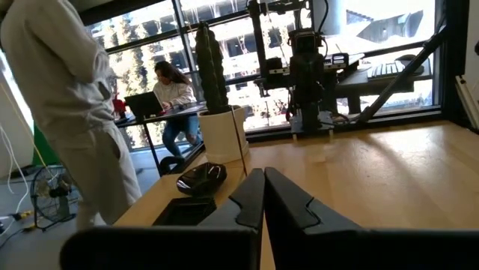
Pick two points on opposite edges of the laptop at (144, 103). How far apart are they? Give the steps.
Actual size ≈ 20.7 cm
Edges: (142, 94), (147, 117)
Apparent size = sqrt((147 - 142)^2 + (117 - 94)^2) = 24 px
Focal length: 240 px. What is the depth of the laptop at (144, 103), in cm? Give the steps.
Distance from the camera = focal length * actual size / apparent size = 240 * 20.7 / 24 = 207.0 cm
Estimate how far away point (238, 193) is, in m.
0.08
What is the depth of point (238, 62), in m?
3.08
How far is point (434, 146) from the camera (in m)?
0.53
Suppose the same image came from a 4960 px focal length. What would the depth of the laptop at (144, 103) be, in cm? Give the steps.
Distance from the camera = focal length * actual size / apparent size = 4960 * 20.7 / 24 = 4278.0 cm
